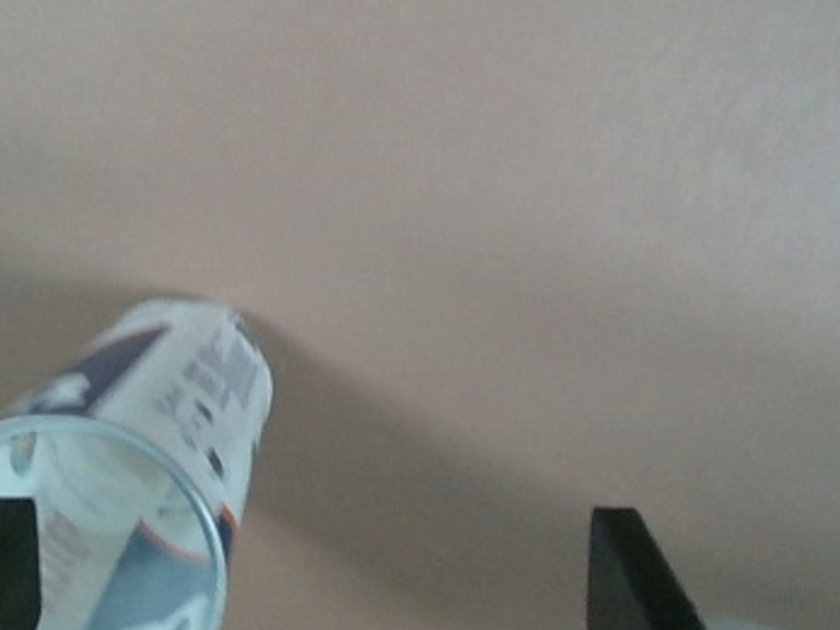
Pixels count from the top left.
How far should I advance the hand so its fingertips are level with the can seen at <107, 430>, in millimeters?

77 millimeters.

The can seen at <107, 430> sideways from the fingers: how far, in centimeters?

5.9 centimeters to the left.

